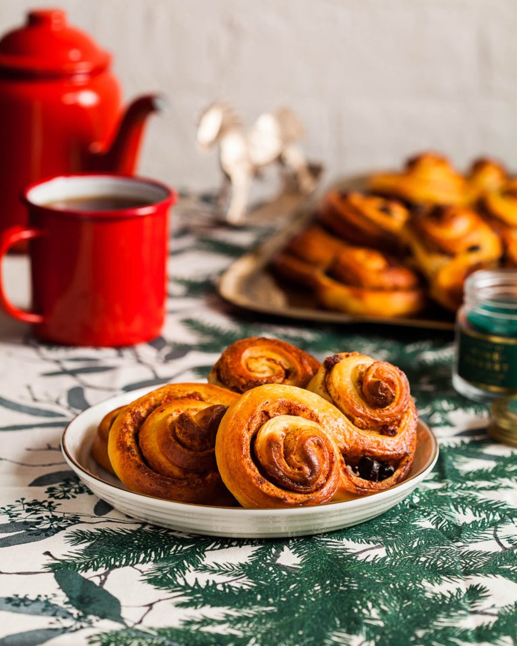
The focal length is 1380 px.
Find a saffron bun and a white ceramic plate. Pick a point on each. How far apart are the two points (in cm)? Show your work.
Saffron bun: at (302, 450), depth ≈ 66.6 cm
White ceramic plate: at (229, 515), depth ≈ 66.3 cm
Gap across the image ≈ 4.7 cm
Depth gap = 66.6 - 66.3 = 0.3 cm
Total distance = √(gap across the image² + depth gap²) = √(4.7² + 0.3²) = 4.7 cm
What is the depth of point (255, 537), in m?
0.687
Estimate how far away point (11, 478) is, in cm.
75.7
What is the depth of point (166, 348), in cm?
97.2
